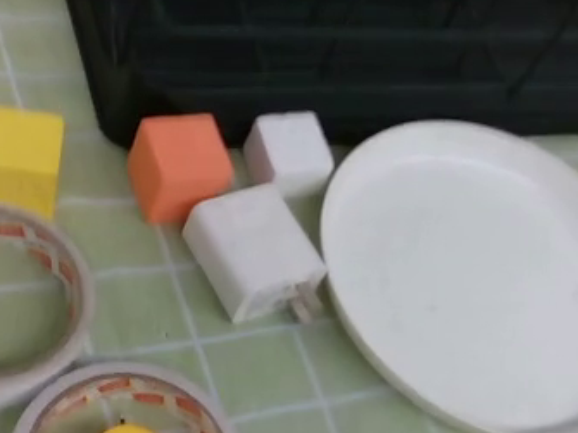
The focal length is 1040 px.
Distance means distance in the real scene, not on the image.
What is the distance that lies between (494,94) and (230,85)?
5.92 inches

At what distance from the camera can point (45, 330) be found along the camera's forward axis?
436 mm

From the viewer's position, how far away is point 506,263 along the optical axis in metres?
0.543

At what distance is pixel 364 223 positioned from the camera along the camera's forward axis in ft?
1.735

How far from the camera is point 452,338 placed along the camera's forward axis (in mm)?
501

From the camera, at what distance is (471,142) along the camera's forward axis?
0.574 metres

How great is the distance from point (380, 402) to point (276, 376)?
4.9 cm

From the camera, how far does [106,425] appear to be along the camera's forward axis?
418 millimetres

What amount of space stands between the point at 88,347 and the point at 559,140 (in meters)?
0.316

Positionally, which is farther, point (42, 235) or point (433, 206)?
point (433, 206)

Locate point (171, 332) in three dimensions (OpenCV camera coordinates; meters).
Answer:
(-0.052, 0.051, 0.455)

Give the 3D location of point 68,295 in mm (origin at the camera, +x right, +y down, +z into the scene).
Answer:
(-95, 34, 445)

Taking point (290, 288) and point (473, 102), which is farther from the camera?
point (473, 102)

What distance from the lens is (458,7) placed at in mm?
648

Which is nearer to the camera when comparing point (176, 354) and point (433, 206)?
point (176, 354)

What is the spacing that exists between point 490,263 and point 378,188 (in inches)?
2.73

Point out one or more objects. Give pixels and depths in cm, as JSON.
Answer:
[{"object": "rack", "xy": [383, 42], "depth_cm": 60.2}]

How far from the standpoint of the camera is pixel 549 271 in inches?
21.59
